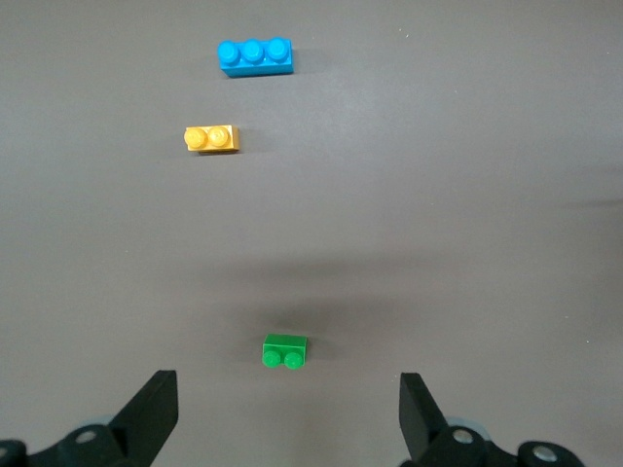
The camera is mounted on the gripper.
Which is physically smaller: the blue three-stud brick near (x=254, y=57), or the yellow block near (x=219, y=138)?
the yellow block
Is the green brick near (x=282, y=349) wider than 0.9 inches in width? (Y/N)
Y
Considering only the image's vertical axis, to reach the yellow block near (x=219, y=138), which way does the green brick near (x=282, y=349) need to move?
up
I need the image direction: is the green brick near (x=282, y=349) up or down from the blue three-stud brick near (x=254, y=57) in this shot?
down
